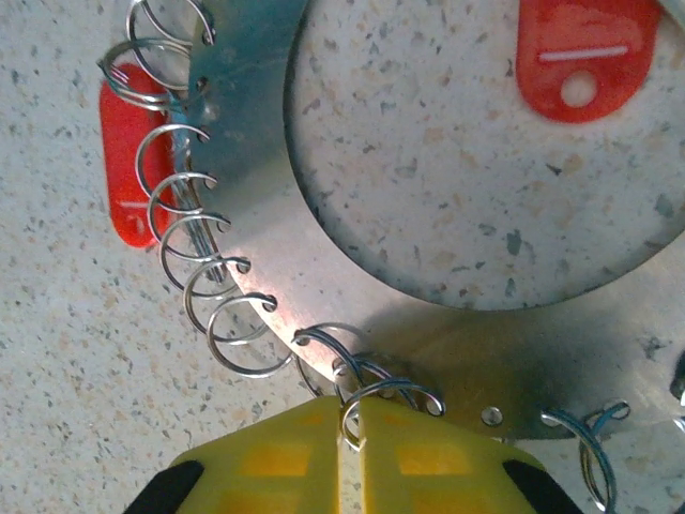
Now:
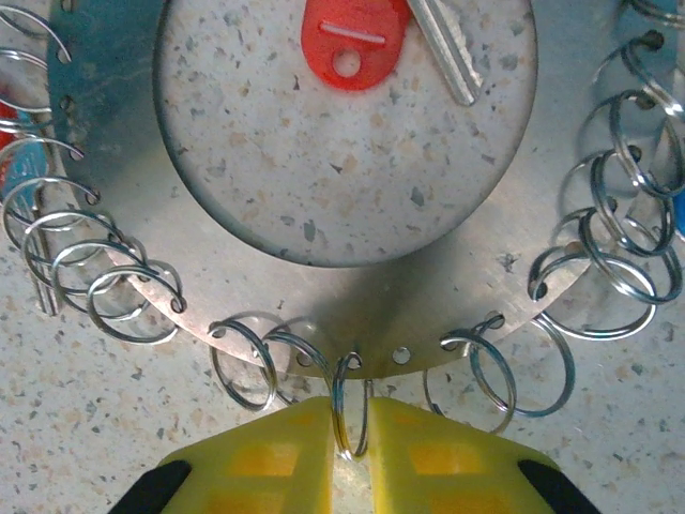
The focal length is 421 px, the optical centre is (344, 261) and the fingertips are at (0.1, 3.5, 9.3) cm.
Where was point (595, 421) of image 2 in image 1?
out of view
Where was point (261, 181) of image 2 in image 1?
[457, 184]
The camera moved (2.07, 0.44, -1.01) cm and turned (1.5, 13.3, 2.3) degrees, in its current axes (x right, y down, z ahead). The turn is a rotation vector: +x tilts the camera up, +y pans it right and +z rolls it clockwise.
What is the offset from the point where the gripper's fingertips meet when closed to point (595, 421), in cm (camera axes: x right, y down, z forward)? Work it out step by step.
Match in image 1: out of view, so can't triangulate
Depth ≈ 9.7 cm
Right of the camera = (x - centre x) × depth / focal length = (595 - 344) × 9.7 / 421 = 5.8 cm
Down from the camera = (y - centre y) × depth / focal length = (421 - 261) × 9.7 / 421 = 3.7 cm
From the fingertips = (right, down, depth) - fingertips = (5.8, 3.7, 9.7) - (0.1, 3.5, 9.3) = (5.7, 0.2, 0.4) cm
Would closing now pinch that exact spot? no
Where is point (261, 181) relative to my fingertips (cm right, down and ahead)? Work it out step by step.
Match in image 1: (457, 184)
Lens distortion: small
With the camera's turn undone = (457, 184) rotated by (-1.5, -13.3, -2.3) degrees = (354, 195)
Shift in x = 354 - 261 = 93 px
Pixels from centre = 354 - 344 = 10 px
Depth = (focal length × move right - pixels from centre × move ahead) / shift = (421 × 2.07 - 10 × (-1.01)) / 93 = (871.47 - (-10.1)) / 93 = 881.57 / 93 = 9.5 cm
Right of the camera = (x - centre x) × depth / focal length = (261 - 344) × 9.5 / 421 = -1.9 cm
Down from the camera = (y - centre y) × depth / focal length = (181 - 261) × 9.5 / 421 = -1.8 cm
From the fingertips = (right, down, depth) - fingertips = (-1.9, -1.8, 9.5) - (0.1, 3.5, 9.3) = (-2.0, -5.3, 0.2) cm
Would closing now pinch that exact spot? no
